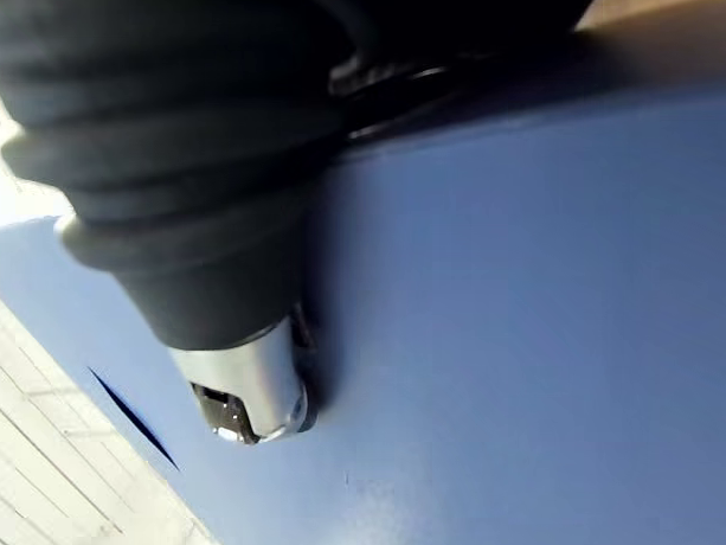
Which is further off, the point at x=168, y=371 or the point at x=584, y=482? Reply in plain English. The point at x=168, y=371 is deeper.
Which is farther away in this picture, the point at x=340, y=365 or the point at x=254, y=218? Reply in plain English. The point at x=340, y=365 is deeper.
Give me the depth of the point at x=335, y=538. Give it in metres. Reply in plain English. It's 0.137 m away.
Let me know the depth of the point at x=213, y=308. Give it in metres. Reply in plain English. 0.064 m or so.
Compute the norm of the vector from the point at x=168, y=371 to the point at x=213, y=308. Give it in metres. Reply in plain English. It's about 0.080 m.
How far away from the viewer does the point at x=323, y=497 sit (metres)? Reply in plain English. 0.120 m from the camera.
